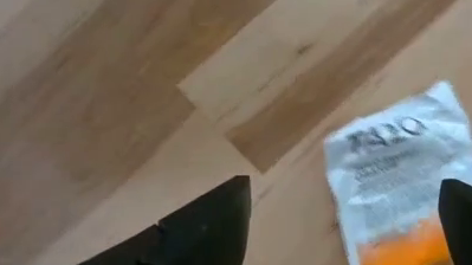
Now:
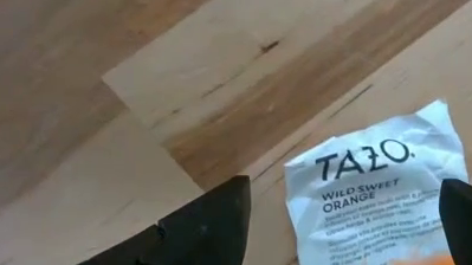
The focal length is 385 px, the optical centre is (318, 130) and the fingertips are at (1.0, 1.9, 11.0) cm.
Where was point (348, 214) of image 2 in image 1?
[377, 181]
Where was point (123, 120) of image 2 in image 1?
[194, 118]
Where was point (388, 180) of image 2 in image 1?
[407, 151]
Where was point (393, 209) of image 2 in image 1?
[414, 176]
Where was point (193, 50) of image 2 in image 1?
[244, 58]
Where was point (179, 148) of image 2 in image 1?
[238, 137]
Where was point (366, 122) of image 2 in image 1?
[384, 103]
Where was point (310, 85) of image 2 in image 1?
[337, 78]
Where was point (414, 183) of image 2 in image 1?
[430, 152]
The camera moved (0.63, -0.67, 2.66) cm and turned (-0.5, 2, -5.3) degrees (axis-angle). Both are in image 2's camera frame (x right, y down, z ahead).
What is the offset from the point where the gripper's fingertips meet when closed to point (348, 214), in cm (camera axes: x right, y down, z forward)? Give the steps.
Same point in image 1: (377, 181)
Lens distortion: small
With the camera's turn undone = (377, 181) rotated by (0.5, -2, 5.3) degrees = (359, 182)
Disparity in y = 182 − 214 = -32 px
Pixels from centre = 182 − 130 = 52 px
Depth = (focal length × move down − pixels from centre × move ahead) / disparity = (385 × (-0.67) − 52 × 2.66) / (-32) = (-257.95 − 138.32) / (-32) = -396.27 / (-32) = 12.4 cm
Right of the camera = (x − centre x) × depth / focal length = (348 − 318) × 12.4 / 385 = 1.0 cm
Down from the camera = (y − centre y) × depth / focal length = (214 − 130) × 12.4 / 385 = 2.7 cm
From the fingertips = (right, down, depth) − fingertips = (1.0, 2.7, 12.4) − (1.0, 1.9, 11.0) = (0.0, 0.8, 1.4) cm
Would the fingertips close on that exact spot? maybe
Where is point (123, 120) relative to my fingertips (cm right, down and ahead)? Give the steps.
Same point in image 1: (194, 118)
Lens distortion: small
With the camera's turn undone = (194, 118) rotated by (0.5, -2, 5.3) degrees = (181, 102)
Disparity in x = 181 − 123 = 58 px
Pixels from centre = 181 − 318 = -137 px
Depth = (focal length × move right − pixels from centre × move ahead) / disparity = (385 × 0.63 − (-137) × 2.66) / 58 = (242.55 − (-364.42)) / 58 = 606.97 / 58 = 10.5 cm
Right of the camera = (x − centre x) × depth / focal length = (123 − 318) × 10.5 / 385 = -5.3 cm
Down from the camera = (y − centre y) × depth / focal length = (120 − 130) × 10.5 / 385 = -0.3 cm
From the fingertips = (right, down, depth) − fingertips = (-5.3, -0.3, 10.5) − (1.0, 1.9, 11.0) = (-6.3, -2.2, -0.5) cm
Would the fingertips close on that exact spot? no
